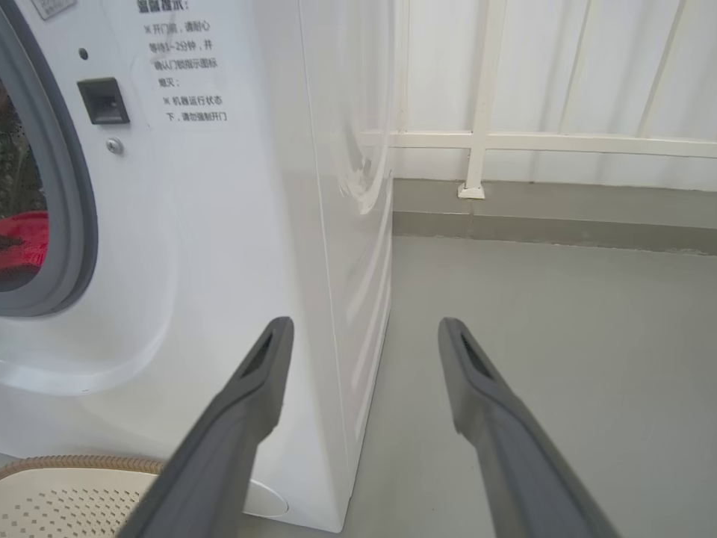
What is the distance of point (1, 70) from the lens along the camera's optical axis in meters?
0.168

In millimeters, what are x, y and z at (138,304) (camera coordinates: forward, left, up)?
(247, 151, -24)

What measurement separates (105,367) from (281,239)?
0.229 meters

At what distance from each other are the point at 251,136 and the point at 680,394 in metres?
0.675

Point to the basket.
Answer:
(48, 501)

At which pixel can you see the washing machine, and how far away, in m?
(227, 225), 0.176 m

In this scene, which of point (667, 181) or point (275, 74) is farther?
point (667, 181)

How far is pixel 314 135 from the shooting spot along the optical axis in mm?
191

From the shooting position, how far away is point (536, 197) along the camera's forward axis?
960 mm

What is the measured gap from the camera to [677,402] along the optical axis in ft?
1.675

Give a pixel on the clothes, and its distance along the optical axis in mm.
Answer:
(19,257), 304 mm

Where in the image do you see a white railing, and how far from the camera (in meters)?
(481, 142), 0.860 meters

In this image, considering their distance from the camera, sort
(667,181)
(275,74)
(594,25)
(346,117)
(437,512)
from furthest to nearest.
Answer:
1. (667,181)
2. (594,25)
3. (437,512)
4. (346,117)
5. (275,74)

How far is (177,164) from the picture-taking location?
16.2 cm

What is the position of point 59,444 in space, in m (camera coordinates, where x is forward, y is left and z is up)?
(0.376, 0.321, -0.188)

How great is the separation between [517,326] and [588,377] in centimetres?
13.6

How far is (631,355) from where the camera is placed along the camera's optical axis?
0.589 m

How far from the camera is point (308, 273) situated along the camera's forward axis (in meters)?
0.205

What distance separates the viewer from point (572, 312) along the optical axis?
68.1cm

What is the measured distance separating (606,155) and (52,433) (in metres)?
1.221

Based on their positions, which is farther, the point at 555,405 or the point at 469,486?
the point at 555,405
